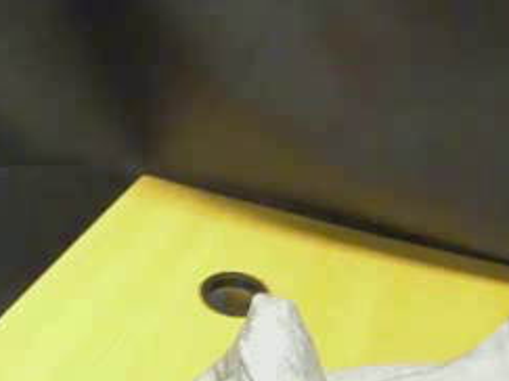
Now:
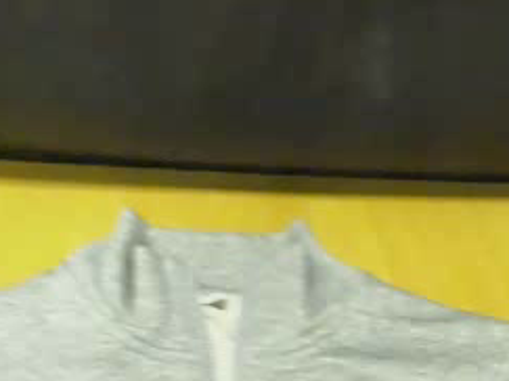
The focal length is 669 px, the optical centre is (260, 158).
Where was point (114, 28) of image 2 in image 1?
out of view
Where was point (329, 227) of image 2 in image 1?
out of view
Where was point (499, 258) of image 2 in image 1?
out of view
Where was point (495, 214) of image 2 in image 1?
out of view
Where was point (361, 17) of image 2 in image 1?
out of view
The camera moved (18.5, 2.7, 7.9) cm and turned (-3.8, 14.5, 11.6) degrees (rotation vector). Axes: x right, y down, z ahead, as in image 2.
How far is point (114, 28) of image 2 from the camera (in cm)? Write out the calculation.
Same point in image 1: out of view, so can't triangulate
Depth ≈ 43.8 cm
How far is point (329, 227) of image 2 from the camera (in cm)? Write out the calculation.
Same point in image 1: out of view, so can't triangulate
Depth ≈ 48.5 cm
